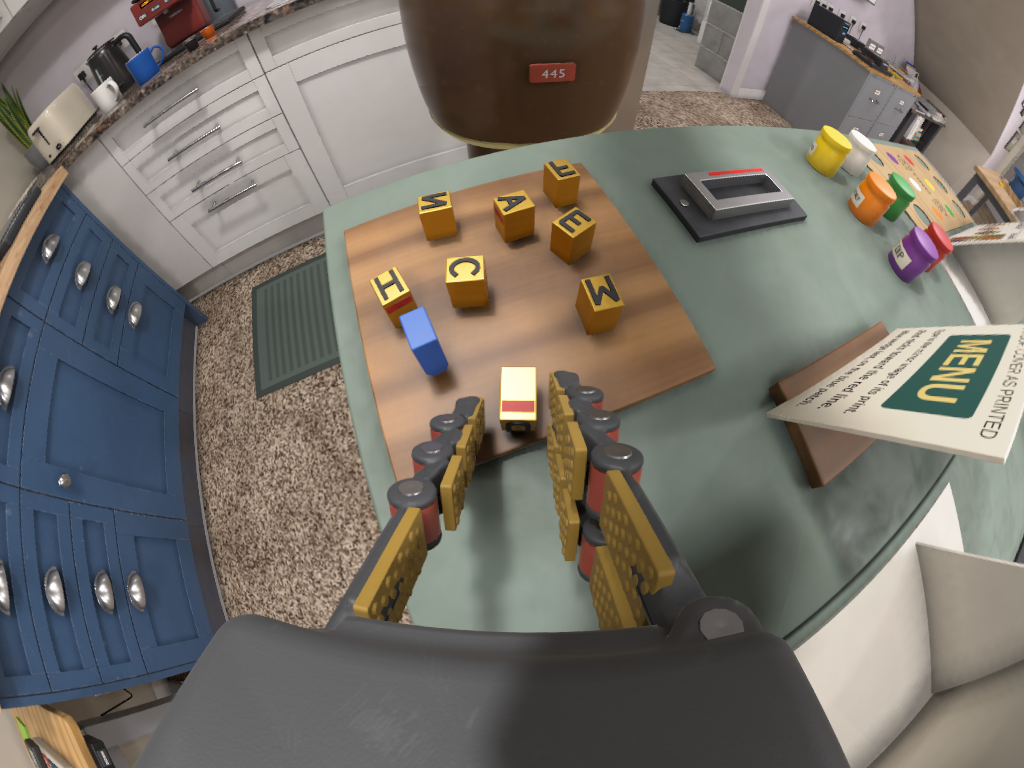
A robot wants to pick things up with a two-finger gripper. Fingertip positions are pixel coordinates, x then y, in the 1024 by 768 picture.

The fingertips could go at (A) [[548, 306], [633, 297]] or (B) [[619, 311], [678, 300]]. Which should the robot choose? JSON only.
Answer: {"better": "A", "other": "finger_hits_object"}

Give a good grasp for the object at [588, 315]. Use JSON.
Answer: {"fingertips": [[553, 325], [631, 294]]}

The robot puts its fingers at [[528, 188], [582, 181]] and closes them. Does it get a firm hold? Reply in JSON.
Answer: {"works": true}

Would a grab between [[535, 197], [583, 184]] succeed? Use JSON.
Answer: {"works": true}

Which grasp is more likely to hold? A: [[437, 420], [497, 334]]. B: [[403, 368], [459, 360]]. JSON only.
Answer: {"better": "B", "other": "slips"}

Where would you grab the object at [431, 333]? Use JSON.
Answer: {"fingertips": [[400, 365], [459, 339]]}

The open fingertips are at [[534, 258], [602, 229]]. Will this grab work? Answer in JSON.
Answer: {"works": true}

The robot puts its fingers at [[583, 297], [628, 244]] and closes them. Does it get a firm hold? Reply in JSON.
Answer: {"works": false, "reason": "misses"}

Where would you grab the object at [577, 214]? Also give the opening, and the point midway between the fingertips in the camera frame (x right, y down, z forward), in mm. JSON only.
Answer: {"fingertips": [[532, 259], [603, 228]], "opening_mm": 57, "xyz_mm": [38, -92, 239]}

